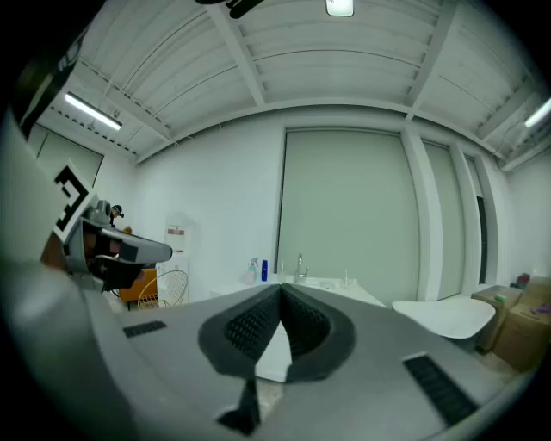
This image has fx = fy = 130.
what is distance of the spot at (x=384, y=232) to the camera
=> ~1.11 meters
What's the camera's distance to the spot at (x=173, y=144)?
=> ~2.15 meters
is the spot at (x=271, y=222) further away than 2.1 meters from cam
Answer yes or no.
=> No
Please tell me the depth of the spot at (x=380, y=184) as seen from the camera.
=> ~1.22 meters
